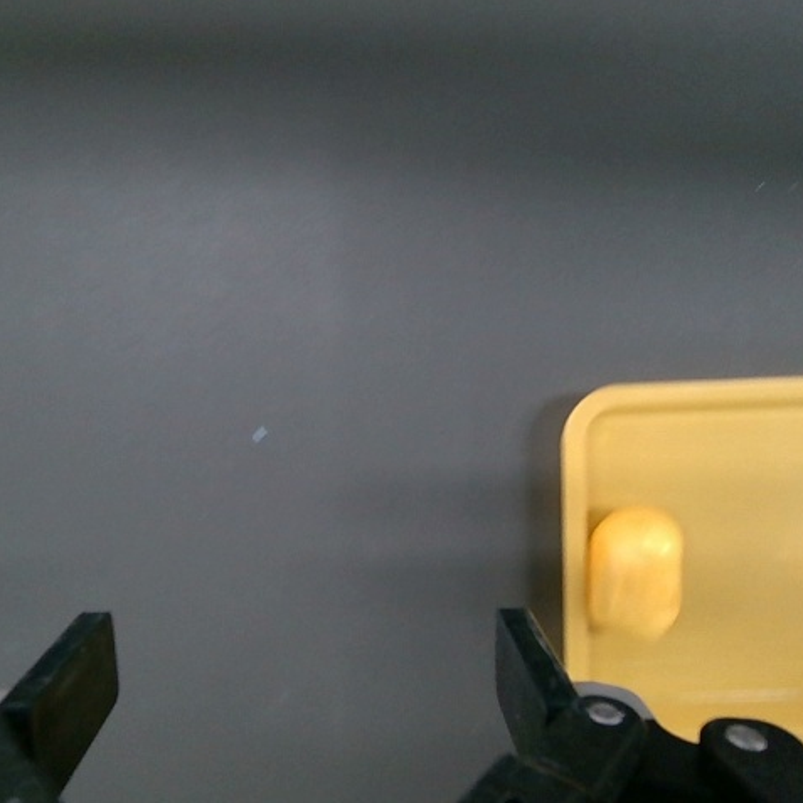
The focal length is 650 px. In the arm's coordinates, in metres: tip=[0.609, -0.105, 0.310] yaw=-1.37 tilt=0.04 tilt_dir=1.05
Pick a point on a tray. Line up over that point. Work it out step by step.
Tray: pixel (749, 416)
Spot straight below the gripper: (349, 465)
Gap right in the image ≈ 0.288 m
Gap up in the image ≈ 0.032 m
Image right, in the arm's axes = (cos(yaw), sin(yaw)) = (cos(-1.37), sin(-1.37)) = (0.199, -0.980)
Image up, in the arm's axes = (-sin(yaw), cos(yaw)) = (0.980, 0.199)
Move = gap right · image right + gap up · image up = 0.288 · (0.199, -0.980) + 0.032 · (0.980, 0.199) = (0.089, -0.276) m
Goal = tip + move = (0.609, -0.105) + (0.089, -0.276) = (0.698, -0.381) m
Distance to move = √(0.089² + (-0.276)²) = 0.290 m
Lined up before the move (within 0.02 m)? 0.290 ≥ 0.02, so no
